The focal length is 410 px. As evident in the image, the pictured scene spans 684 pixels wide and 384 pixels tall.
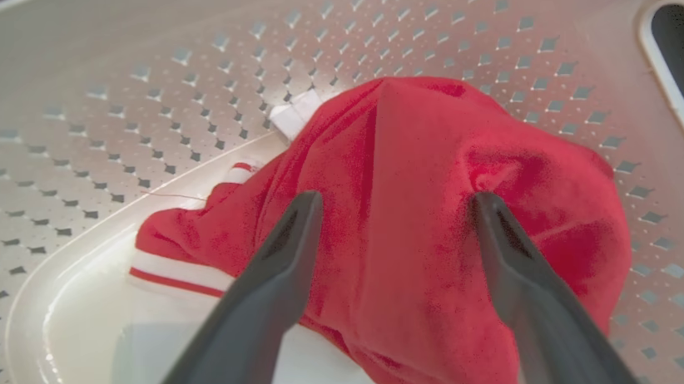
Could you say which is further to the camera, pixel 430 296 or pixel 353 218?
pixel 353 218

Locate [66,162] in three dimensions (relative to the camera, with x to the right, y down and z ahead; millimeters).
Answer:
(-91, -10, 150)

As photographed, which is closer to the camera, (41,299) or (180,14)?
(180,14)

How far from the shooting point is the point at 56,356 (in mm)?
206

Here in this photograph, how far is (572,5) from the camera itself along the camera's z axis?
13.4cm

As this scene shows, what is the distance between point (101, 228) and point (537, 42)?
0.212 m

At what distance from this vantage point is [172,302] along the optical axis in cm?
21.9

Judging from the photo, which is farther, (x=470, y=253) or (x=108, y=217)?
(x=108, y=217)

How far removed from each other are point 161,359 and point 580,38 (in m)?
0.238

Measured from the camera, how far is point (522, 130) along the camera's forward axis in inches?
4.36

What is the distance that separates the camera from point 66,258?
0.678 ft

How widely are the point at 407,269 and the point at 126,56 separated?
0.098m

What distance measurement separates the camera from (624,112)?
0.473 feet

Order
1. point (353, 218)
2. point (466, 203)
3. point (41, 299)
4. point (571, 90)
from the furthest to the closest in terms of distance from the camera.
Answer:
point (41, 299) > point (571, 90) > point (353, 218) > point (466, 203)

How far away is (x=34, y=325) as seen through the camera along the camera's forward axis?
8.01 inches

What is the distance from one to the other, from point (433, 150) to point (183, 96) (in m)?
0.095

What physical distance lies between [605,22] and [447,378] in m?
0.132

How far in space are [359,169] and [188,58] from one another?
6.4 centimetres

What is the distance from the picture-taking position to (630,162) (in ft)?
0.503

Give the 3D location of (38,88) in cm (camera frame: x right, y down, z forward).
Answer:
(-7.6, -2.6, 11.3)

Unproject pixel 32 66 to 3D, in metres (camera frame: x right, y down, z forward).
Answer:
(-0.073, -0.030, 0.106)

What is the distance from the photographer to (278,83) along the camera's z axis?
0.180 meters

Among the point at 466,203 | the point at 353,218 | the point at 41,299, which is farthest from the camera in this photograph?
the point at 41,299
